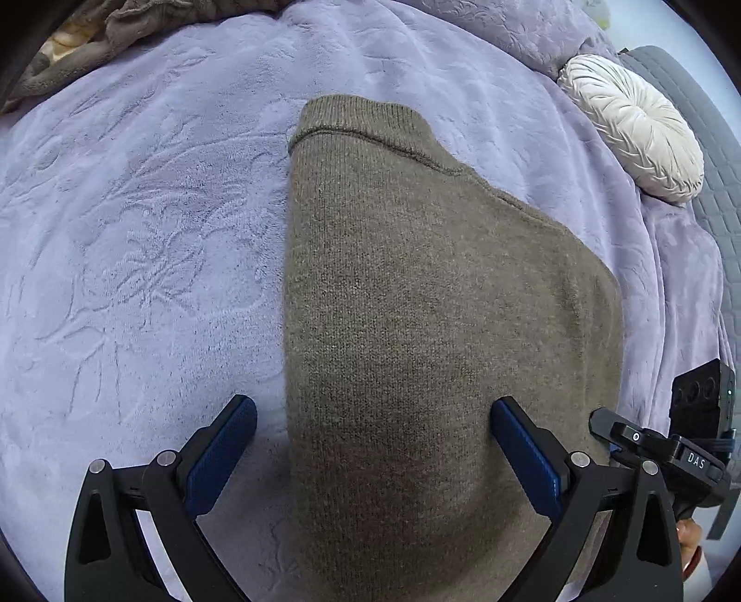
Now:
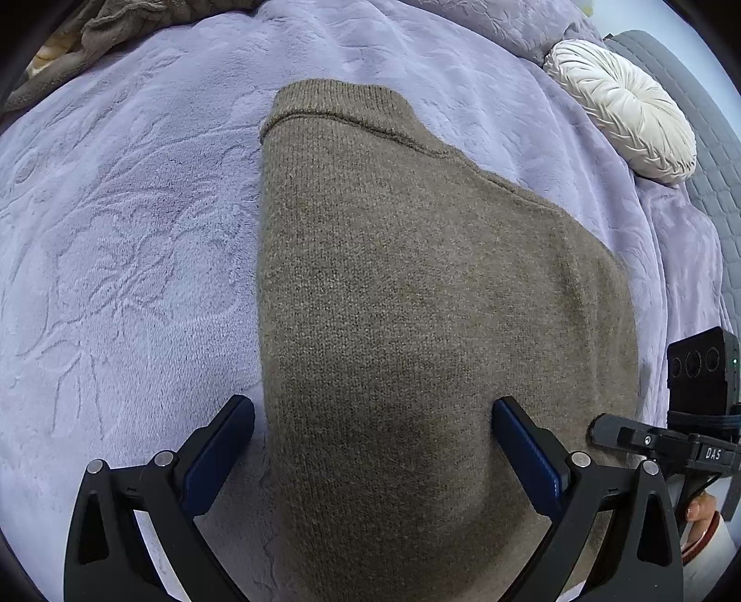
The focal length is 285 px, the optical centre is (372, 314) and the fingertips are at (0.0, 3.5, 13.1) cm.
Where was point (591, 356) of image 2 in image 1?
[583, 366]
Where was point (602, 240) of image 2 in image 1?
[601, 258]
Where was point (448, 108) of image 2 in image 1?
[464, 124]
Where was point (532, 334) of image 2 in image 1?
[536, 342]
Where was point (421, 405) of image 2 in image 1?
[427, 401]
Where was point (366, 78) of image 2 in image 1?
[387, 92]
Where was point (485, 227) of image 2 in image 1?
[495, 241]
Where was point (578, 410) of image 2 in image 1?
[571, 416]
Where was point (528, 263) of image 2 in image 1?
[533, 276]
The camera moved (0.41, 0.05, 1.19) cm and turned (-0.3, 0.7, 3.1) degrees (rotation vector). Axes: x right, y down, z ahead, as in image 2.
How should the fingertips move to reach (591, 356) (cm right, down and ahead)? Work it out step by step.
In image 1: (583, 366)
Lens distortion: large, but it has little effect on this depth
With the camera's turn undone = (583, 366) rotated by (0.3, -0.7, -3.1) degrees = (580, 353)
Disparity in x = 580 - 591 = -11 px
Pixels from centre = 580 - 372 = 208 px
Depth = (focal length * move right - pixels from centre * move ahead) / disparity = (285 * 0.41 - 208 * 1.19) / (-11) = (116.85 - 247.52) / (-11) = -130.67 / (-11) = 11.9 cm
Right of the camera: about 11.7 cm
Down from the camera: about 2.2 cm
Offset = (right, down, depth) - fingertips = (11.7, 2.2, 11.9) - (0.0, 3.5, 13.1) = (11.7, -1.3, -1.2) cm
Is that point where the fingertips would close? no
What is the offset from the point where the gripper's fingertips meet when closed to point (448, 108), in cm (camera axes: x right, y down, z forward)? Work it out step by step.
In image 1: (464, 124)
Lens distortion: too large to triangulate
Estimated depth: about 15.4 cm
Right of the camera: about 5.3 cm
Down from the camera: about -14.3 cm
Offset = (right, down, depth) - fingertips = (5.3, -14.3, 15.4) - (0.0, 3.5, 13.1) = (5.3, -17.8, 2.3) cm
Is that point where the fingertips would close? no
